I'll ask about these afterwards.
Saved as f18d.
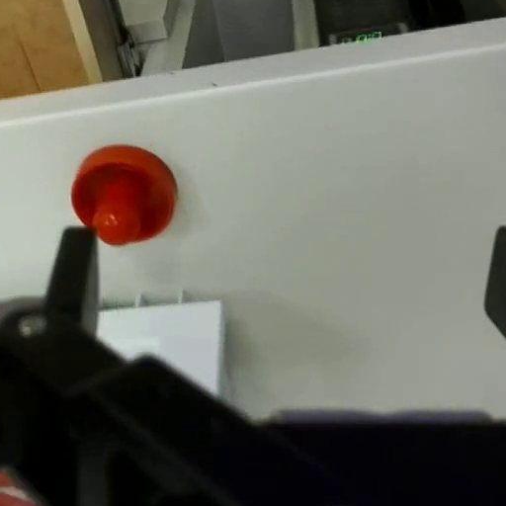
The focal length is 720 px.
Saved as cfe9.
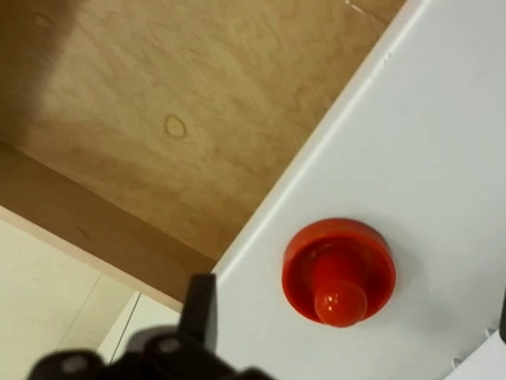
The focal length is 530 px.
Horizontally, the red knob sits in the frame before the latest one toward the left.
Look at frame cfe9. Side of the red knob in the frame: right.
